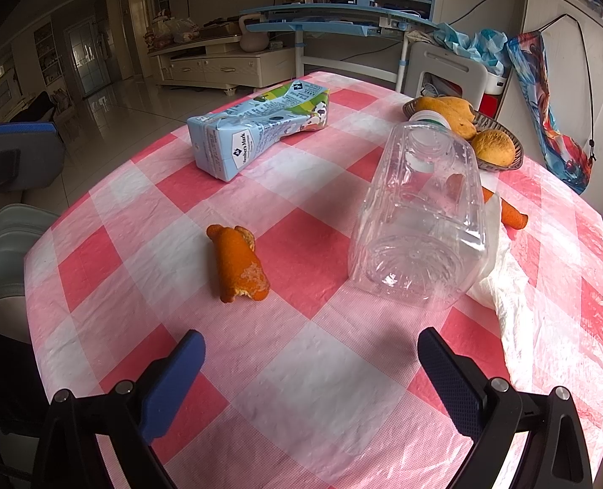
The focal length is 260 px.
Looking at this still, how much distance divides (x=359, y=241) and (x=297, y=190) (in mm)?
86

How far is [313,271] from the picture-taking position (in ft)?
0.45

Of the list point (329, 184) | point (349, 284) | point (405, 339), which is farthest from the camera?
point (329, 184)

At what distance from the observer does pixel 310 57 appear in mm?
1135

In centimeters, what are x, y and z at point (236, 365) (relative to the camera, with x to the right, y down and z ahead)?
(-3.0, 5.4, 10.5)

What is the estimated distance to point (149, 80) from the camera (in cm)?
233.9

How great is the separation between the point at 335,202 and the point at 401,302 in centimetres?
7.9

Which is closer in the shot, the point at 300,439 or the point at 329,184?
the point at 300,439

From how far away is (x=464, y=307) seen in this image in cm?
11.9

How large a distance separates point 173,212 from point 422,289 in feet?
0.54

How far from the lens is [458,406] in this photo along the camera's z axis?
2.42 inches

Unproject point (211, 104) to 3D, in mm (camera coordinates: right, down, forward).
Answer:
(-574, -890, 1399)

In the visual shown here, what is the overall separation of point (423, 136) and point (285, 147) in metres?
0.12

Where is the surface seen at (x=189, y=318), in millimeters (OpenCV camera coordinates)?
(-57, 37, 120)

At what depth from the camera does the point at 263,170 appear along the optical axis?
7.58 inches

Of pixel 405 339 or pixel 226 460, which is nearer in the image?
pixel 226 460

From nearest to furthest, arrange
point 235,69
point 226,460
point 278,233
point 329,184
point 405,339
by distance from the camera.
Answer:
1. point 226,460
2. point 405,339
3. point 278,233
4. point 329,184
5. point 235,69

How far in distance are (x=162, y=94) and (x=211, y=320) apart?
2461mm

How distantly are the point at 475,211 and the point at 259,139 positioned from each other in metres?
0.14

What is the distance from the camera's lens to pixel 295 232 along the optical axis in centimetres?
15.4

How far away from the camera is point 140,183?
0.19 meters

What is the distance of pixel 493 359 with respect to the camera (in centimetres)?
9.8

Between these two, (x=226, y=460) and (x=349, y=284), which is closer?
(x=226, y=460)
